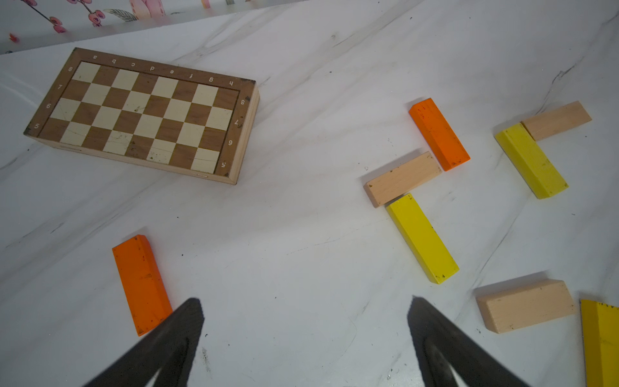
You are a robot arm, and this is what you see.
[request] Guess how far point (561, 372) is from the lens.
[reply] Maybe 21.7 cm.
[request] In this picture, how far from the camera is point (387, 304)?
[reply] 23.0 cm or so.
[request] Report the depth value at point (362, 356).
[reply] 21.7 cm or so.
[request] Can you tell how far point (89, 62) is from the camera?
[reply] I'd say 27.1 cm.
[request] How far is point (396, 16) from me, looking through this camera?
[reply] 34.0 cm.
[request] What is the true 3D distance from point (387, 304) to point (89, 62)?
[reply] 44.6 cm
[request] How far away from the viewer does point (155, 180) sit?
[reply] Somewhere near 26.3 cm.
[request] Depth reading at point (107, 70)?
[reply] About 26.8 cm from the camera.
